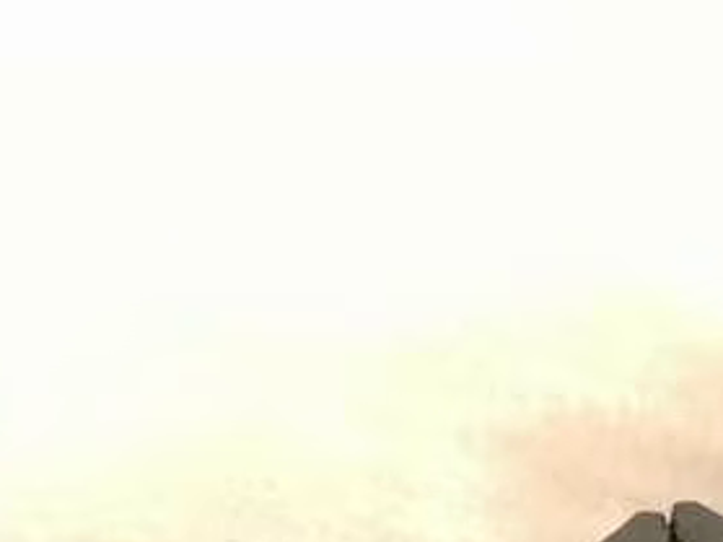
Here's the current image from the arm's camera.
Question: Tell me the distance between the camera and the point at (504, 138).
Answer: 293 millimetres.

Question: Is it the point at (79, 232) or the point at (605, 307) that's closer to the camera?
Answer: The point at (605, 307).

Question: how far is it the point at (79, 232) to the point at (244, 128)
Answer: 54 millimetres.

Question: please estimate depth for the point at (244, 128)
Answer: 314 millimetres.

